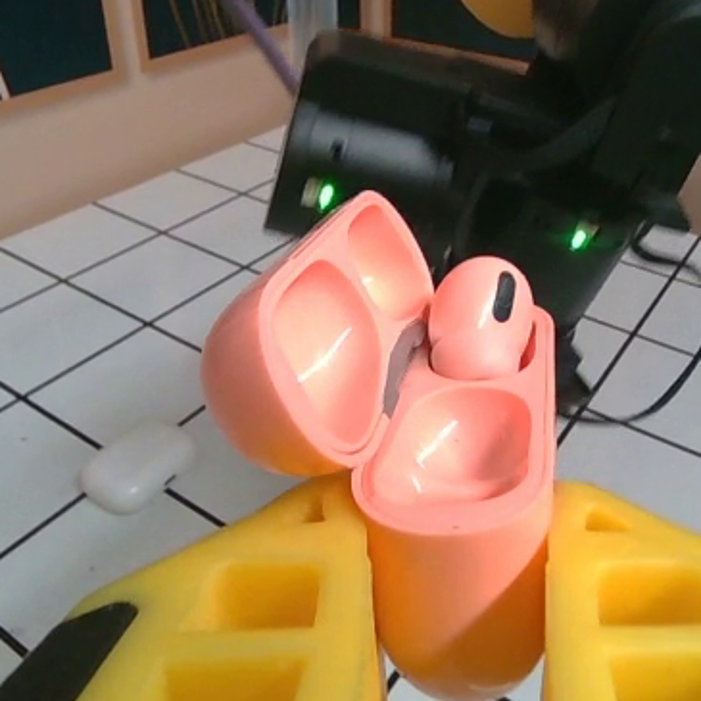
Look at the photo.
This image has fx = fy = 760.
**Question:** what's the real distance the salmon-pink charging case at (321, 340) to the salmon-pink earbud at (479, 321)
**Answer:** Approx. 0.9 inches.

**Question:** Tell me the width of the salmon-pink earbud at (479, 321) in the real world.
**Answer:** Approx. 0.6 inches.

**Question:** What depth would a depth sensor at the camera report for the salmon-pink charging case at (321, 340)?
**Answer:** Approx. 3.5 inches.

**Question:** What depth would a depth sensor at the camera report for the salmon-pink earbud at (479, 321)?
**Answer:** Approx. 4.1 inches.

